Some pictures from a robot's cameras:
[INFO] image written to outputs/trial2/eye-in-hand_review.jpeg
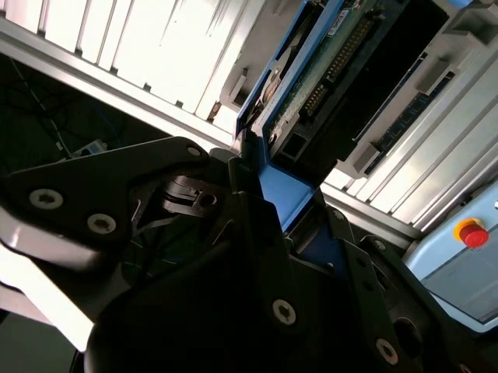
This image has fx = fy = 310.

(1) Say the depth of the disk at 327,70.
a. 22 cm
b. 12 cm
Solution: b
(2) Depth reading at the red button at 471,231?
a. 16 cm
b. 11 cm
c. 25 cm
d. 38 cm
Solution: d
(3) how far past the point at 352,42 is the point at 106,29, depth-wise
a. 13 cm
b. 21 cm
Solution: b
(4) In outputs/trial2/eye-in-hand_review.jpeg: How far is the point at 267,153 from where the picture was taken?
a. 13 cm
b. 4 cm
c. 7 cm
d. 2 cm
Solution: a
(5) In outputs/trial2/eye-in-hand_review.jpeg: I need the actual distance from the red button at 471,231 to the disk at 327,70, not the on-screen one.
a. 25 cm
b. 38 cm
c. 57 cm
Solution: b
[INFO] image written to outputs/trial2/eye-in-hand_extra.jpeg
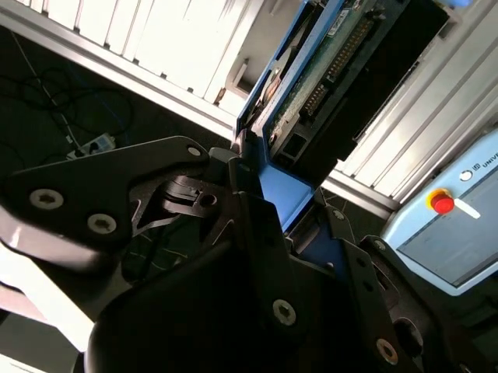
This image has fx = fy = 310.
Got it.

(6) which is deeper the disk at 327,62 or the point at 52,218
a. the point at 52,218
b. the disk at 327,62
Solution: b
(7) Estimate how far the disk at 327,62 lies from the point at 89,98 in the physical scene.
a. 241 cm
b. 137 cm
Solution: b
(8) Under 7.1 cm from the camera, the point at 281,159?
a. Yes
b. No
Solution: b
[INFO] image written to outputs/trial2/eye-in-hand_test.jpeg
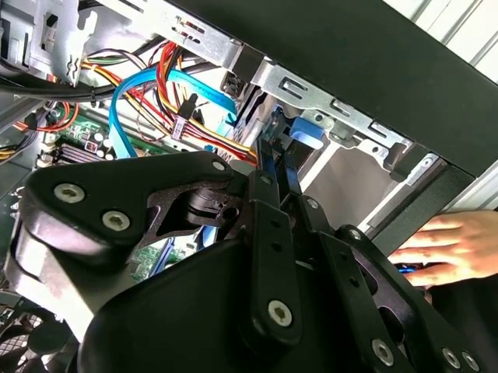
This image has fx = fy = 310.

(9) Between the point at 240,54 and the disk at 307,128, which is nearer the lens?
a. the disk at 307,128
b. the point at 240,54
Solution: b
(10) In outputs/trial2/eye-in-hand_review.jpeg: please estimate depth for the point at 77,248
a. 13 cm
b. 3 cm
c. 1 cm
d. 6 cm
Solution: d
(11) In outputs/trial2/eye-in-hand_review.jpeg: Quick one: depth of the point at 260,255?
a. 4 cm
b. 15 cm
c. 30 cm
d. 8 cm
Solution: d
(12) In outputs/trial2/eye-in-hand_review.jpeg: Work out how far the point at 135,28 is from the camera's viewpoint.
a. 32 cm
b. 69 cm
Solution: a
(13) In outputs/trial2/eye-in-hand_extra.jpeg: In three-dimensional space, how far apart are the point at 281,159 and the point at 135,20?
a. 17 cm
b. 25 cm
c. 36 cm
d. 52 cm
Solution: c
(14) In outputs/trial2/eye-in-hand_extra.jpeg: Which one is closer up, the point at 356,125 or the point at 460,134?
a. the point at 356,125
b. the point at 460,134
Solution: a
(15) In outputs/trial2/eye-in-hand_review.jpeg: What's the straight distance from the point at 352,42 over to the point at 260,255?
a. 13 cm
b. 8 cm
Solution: b
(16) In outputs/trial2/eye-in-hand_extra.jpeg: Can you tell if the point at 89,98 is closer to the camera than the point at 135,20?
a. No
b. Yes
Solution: a
